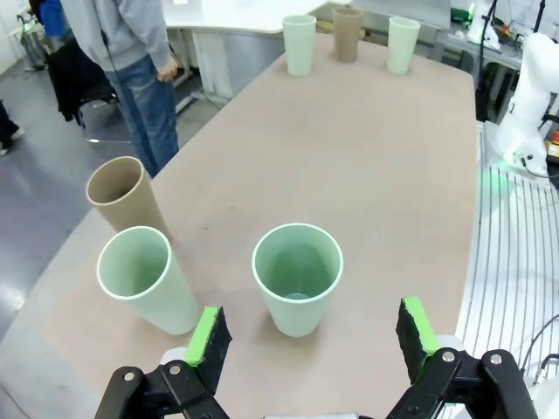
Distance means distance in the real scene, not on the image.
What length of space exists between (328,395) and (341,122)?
1.802 ft

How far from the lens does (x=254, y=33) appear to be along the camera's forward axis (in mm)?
1113

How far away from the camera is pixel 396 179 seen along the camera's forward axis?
0.574 m

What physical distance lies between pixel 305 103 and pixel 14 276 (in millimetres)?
2005

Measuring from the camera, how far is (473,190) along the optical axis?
0.554 meters

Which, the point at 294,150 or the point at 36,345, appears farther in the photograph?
the point at 36,345

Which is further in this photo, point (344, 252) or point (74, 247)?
point (74, 247)

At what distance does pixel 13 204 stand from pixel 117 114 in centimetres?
114.1

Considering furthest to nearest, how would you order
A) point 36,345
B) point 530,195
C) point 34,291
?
point 34,291 > point 36,345 > point 530,195

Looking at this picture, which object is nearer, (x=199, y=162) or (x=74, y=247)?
(x=199, y=162)

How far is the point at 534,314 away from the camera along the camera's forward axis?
52.0 centimetres

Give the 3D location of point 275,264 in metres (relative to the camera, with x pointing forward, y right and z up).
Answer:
(0.358, -0.005, -0.056)

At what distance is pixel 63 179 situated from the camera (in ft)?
6.358

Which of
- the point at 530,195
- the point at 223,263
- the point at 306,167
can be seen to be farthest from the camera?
the point at 530,195

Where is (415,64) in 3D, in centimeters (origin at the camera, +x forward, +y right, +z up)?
(87.6, 43.3, 48.6)

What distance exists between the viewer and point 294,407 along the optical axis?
0.350m

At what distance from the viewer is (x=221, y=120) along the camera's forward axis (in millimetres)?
702

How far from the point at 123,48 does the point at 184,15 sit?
0.515 meters

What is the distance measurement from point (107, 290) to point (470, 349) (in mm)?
617

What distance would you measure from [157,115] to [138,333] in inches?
42.20

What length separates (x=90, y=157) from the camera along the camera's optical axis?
2047 mm

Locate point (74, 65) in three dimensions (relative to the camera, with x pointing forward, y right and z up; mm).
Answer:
(1665, -1393, 1024)

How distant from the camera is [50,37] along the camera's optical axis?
2.335m
